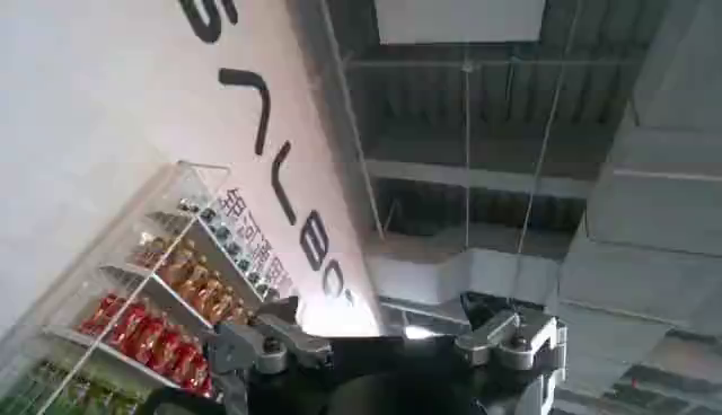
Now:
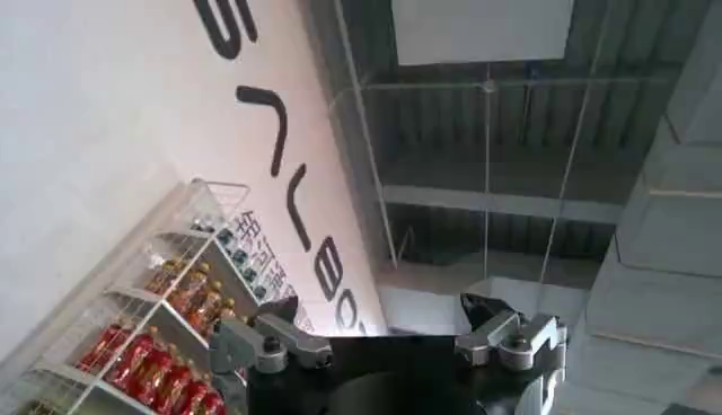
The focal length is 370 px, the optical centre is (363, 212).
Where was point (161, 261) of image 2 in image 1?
[151, 237]
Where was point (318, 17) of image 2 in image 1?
out of view
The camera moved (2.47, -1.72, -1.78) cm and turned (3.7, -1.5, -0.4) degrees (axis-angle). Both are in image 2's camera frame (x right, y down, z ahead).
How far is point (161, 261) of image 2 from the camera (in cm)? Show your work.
In image 1: (151, 237)
Lens distortion: small
With the camera's turn undone = (151, 237) rotated by (-3.7, 1.5, 0.4) degrees = (162, 259)
Parallax in y = 259 - 261 = -2 px, too small to triangulate
Depth ≈ 115.7 cm
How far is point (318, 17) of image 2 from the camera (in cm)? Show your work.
In image 1: out of view, so can't triangulate
Depth ≈ 208.6 cm
